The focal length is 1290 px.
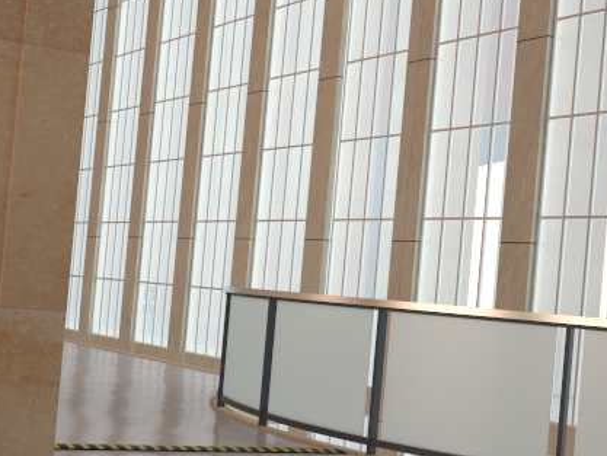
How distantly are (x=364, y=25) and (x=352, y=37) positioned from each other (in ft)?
1.63

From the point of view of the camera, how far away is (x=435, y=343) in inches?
545

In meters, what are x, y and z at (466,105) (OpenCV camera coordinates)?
(3.00, -2.25, 23.80)

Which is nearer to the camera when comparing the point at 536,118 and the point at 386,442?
the point at 386,442

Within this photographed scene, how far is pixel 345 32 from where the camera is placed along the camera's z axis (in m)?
27.7

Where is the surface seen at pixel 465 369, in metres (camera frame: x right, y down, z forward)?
(1.70, 1.49, 13.56)

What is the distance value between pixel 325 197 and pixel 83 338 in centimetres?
1391

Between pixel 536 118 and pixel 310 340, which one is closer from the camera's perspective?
pixel 310 340

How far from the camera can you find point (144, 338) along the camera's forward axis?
1388 inches

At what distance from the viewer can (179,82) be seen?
34933 millimetres

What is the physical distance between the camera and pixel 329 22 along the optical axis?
2808 cm

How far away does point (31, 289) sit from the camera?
33.2 feet

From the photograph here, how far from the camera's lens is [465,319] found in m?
13.6

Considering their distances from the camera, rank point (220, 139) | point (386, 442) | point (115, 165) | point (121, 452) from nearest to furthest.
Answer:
point (121, 452) → point (386, 442) → point (220, 139) → point (115, 165)

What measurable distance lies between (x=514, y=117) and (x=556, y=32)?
1.59 meters

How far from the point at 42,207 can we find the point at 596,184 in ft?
40.9

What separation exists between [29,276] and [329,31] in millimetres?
18717

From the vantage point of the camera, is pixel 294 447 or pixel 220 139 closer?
pixel 294 447

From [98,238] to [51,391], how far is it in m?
28.9

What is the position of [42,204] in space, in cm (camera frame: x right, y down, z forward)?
(-206, -18, 1016)

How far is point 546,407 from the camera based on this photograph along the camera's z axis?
12.9m

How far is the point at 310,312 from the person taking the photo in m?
15.6

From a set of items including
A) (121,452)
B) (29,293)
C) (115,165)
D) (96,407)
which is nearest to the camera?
(29,293)
